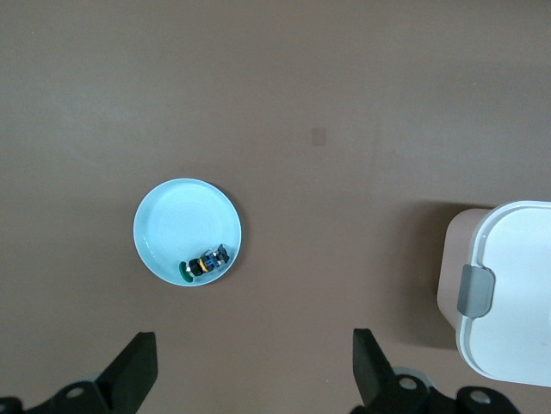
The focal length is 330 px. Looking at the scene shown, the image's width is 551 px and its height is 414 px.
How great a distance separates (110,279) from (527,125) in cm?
75.5

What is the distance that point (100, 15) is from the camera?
0.544 metres

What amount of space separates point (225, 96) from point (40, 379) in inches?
24.78

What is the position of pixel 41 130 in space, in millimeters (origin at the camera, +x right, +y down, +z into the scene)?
(-409, -138, 571)

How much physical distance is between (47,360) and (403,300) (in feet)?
2.181

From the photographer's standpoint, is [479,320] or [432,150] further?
[432,150]

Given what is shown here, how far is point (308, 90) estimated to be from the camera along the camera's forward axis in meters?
0.543

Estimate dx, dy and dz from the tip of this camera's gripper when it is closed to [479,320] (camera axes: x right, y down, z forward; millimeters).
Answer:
(266, 77, 257)

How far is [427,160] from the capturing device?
548 mm

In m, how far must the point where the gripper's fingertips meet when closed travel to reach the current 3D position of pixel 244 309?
0.447

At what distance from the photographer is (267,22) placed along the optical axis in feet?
1.750

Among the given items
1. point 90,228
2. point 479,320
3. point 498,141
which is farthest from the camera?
point 90,228

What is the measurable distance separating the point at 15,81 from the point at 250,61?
1.321 feet

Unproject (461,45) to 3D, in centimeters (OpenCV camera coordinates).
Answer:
(29.0, -26.2, 52.5)

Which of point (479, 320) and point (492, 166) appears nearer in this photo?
point (479, 320)

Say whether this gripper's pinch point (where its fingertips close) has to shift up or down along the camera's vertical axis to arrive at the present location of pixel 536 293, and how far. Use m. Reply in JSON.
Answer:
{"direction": "down", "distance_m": 0.041}

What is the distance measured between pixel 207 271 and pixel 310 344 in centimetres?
22.8

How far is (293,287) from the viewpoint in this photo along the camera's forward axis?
585 mm

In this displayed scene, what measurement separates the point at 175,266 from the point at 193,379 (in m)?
0.217

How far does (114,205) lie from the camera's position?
1.907 ft

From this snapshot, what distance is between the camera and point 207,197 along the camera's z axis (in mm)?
569

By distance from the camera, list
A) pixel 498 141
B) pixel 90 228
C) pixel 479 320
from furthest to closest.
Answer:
pixel 90 228 > pixel 498 141 > pixel 479 320

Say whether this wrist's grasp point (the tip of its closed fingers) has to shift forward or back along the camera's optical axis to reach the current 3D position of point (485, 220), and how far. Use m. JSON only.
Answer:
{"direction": "forward", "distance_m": 0.247}

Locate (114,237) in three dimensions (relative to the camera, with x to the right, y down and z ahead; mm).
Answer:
(-289, 48, 588)

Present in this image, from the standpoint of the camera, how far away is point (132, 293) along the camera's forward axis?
1.967ft

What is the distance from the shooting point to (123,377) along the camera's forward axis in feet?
0.386
